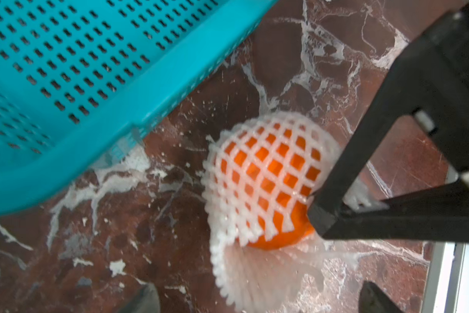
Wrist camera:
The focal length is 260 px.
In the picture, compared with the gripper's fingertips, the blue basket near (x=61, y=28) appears higher.
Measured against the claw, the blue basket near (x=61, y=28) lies left.
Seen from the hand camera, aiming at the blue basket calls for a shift up.
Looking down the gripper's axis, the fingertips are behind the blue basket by 175 mm.
